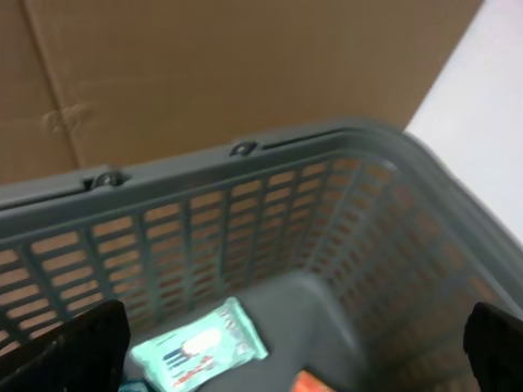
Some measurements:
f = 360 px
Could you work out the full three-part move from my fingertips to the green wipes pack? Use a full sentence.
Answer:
Measured from the fingertips in the gripper frame, the green wipes pack lies 4.4 inches to the left, 9.4 inches down and 7.3 inches forward.
